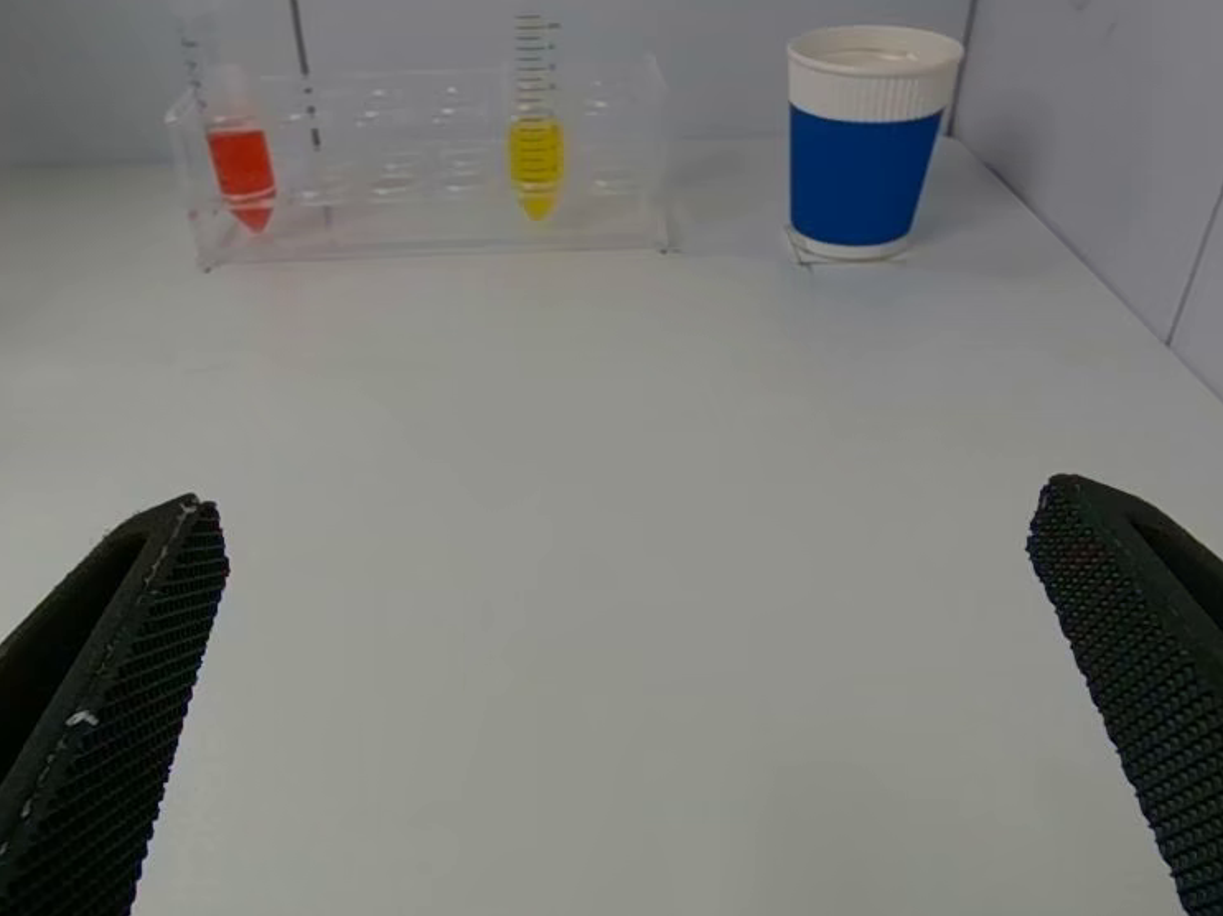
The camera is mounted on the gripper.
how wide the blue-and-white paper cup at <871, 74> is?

0.063 meters

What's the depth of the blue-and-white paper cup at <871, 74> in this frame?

0.454 meters

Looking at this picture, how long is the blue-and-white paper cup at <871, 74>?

0.107 meters

